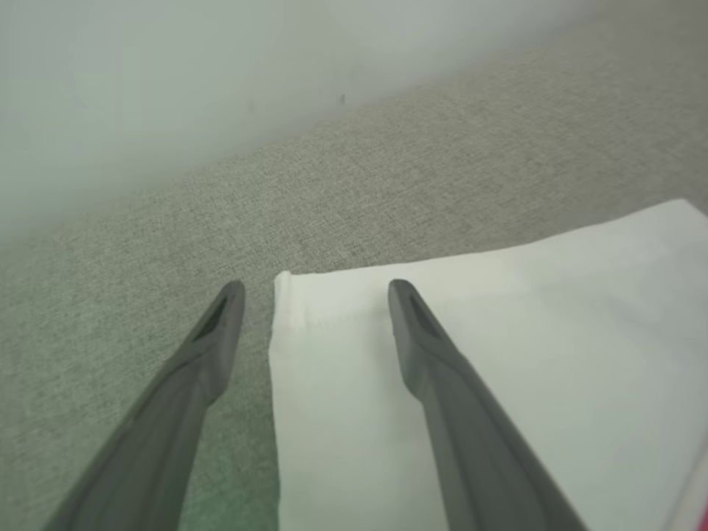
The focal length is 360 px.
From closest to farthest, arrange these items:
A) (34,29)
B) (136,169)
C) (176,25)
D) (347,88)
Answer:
(34,29), (176,25), (136,169), (347,88)

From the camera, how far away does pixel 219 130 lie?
0.312 m

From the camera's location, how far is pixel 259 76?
0.299 metres

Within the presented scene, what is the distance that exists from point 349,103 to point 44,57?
25.4 centimetres

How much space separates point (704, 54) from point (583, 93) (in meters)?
0.136

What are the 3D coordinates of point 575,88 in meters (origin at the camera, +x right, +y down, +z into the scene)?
(0.132, -0.106, 0.229)

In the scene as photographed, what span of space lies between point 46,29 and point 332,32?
0.208 m

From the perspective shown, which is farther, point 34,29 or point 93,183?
point 93,183

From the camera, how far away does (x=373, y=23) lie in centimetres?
32.5

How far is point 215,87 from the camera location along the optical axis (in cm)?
28.4

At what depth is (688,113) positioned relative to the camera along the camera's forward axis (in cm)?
22.2

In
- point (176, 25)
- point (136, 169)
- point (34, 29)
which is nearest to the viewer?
point (34, 29)

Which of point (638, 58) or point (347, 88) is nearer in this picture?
point (638, 58)

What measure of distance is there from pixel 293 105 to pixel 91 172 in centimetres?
18.5

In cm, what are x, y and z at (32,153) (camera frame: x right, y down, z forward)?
(-23.4, -8.3, 23.6)

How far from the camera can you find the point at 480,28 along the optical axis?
1.301 ft

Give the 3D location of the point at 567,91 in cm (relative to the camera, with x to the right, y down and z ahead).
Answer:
(12.4, -10.1, 22.4)

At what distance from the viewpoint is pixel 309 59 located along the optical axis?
1.033 ft

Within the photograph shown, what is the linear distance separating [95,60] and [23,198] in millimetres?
124

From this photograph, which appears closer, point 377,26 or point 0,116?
point 0,116

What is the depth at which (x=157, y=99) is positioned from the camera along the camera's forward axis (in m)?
0.264

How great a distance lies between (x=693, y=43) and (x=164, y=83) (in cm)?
39.8

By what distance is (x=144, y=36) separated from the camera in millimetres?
232
